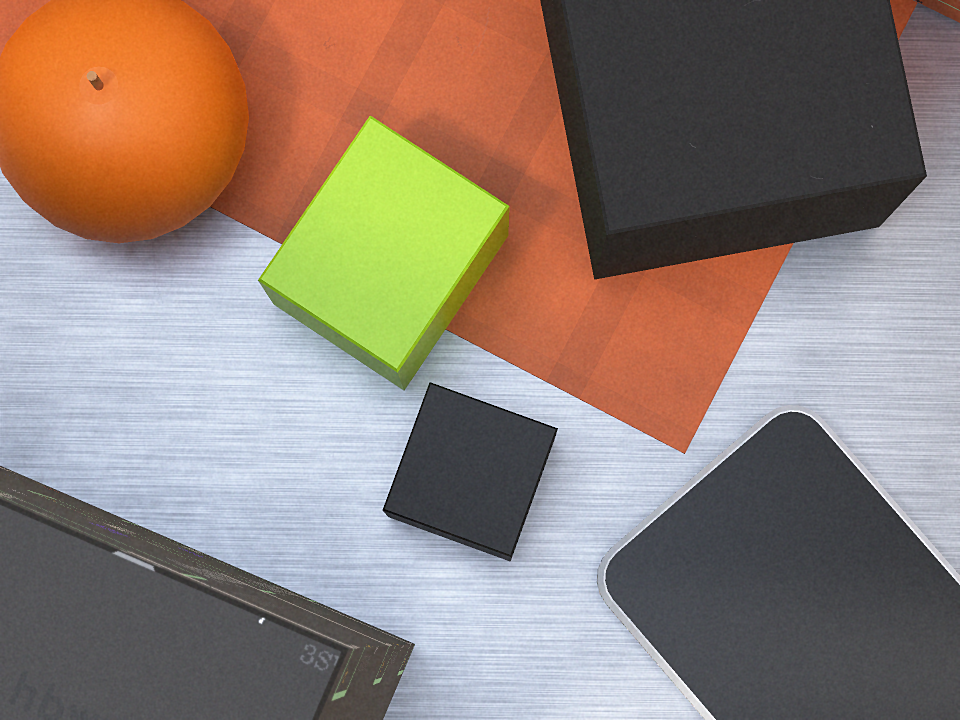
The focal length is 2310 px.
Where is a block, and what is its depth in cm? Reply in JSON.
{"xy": [469, 471], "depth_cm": 59.5}
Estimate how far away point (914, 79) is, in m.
0.64
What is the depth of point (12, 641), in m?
0.34
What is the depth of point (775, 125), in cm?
56.6
